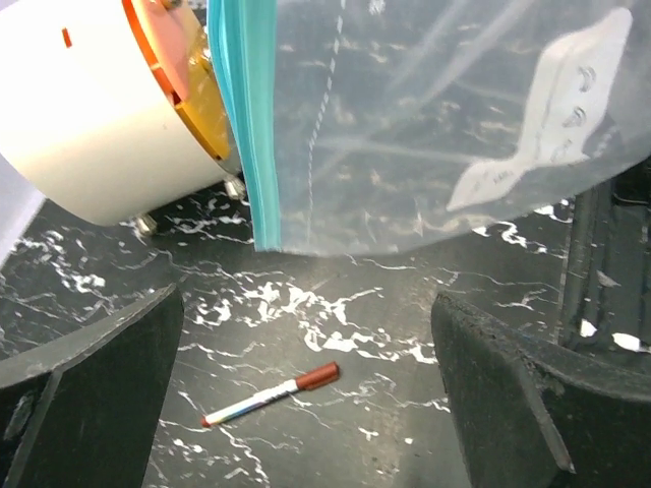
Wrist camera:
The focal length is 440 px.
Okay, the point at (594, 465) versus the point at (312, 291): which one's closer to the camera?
The point at (594, 465)
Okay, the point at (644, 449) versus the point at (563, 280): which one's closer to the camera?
The point at (644, 449)
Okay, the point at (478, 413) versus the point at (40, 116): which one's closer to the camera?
The point at (478, 413)
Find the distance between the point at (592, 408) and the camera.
6.4 centimetres
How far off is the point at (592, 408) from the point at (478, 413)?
4.6 centimetres
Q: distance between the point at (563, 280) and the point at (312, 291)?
23.2 centimetres
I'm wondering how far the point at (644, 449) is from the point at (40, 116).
45.2 centimetres
